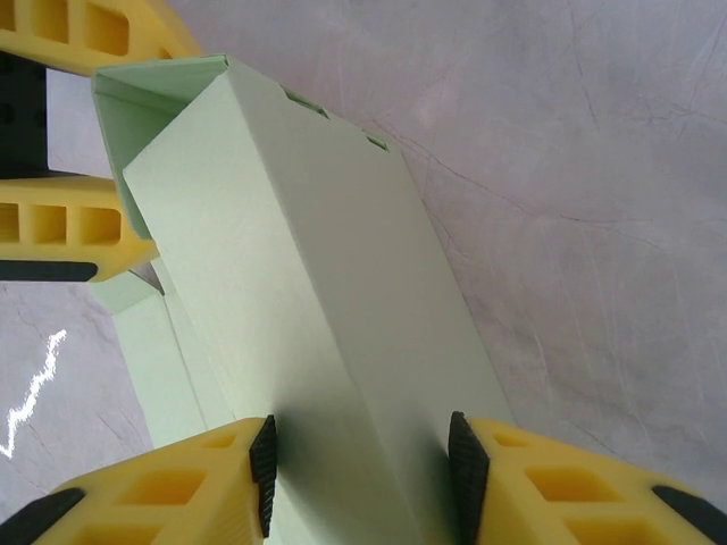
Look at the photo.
<question>Compute the depth of point column 701, row 72 in camera coordinates.
1) 0.249 m 2) 0.133 m</question>
<answer>2) 0.133 m</answer>
<question>Tell me the distance from the camera to point column 709, row 294.
1) 0.136 m 2) 0.018 m 3) 0.069 m 4) 0.035 m</question>
<answer>1) 0.136 m</answer>
<question>What is the depth value of point column 19, row 407?
1) 0.667 m 2) 0.311 m</question>
<answer>2) 0.311 m</answer>
